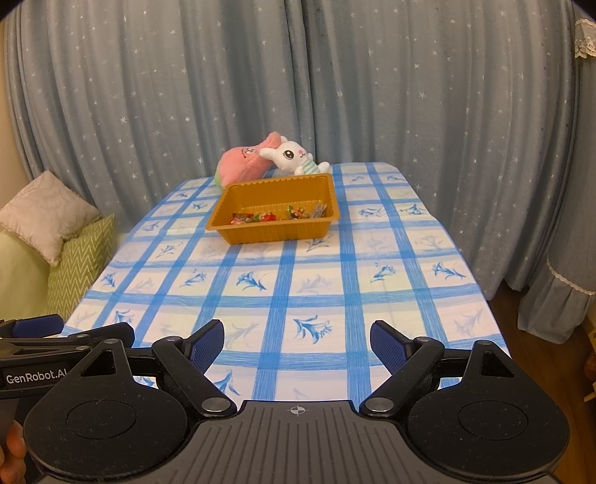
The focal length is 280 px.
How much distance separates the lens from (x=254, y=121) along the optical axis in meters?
0.968

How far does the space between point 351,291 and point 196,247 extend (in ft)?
1.175

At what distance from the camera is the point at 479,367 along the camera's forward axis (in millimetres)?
65

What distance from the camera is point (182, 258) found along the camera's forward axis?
57.2 centimetres

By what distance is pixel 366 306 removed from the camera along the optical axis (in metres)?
0.409

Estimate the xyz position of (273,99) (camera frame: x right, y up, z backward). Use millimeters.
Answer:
(-79, 521, -812)

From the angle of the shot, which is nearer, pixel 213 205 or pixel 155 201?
pixel 213 205

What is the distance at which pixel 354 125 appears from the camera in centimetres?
88.8

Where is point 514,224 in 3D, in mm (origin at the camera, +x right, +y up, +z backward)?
(976, 150, -970)

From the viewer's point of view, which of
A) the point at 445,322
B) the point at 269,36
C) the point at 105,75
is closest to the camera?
the point at 445,322

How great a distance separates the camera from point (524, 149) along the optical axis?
31.19 inches

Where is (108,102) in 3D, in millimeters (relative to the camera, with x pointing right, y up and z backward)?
(-773, 634, -806)

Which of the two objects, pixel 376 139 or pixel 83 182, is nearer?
pixel 376 139

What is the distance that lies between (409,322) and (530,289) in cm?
122.0

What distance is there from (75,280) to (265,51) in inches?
42.61

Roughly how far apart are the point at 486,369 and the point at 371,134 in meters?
1.012

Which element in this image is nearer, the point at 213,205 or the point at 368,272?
the point at 368,272

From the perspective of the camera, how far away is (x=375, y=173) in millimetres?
838

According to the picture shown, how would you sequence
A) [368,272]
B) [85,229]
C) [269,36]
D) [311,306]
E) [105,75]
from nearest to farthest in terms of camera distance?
[311,306] < [368,272] < [269,36] < [105,75] < [85,229]

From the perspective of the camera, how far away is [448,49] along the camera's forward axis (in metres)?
0.664

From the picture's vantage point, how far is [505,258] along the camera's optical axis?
1.074 m

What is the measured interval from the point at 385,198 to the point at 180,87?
0.818 meters

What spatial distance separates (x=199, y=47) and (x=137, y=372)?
1.051 meters
